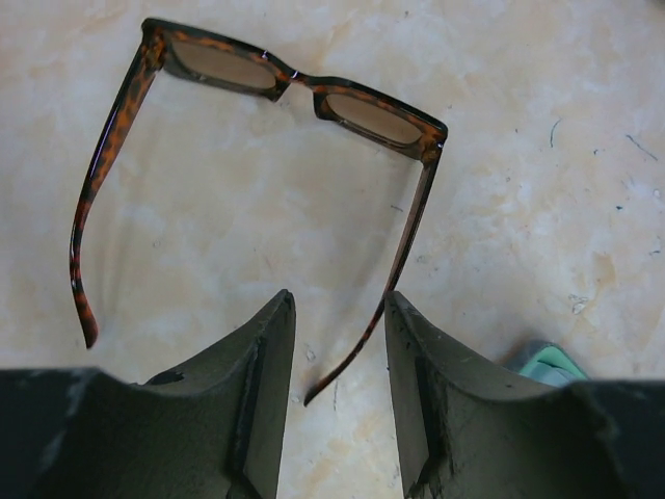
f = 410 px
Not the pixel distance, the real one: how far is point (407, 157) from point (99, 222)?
16.9 cm
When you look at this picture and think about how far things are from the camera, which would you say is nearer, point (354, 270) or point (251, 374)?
Point (251, 374)
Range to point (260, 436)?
8.5 cm
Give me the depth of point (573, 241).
23.1 cm
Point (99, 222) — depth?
21.1 cm
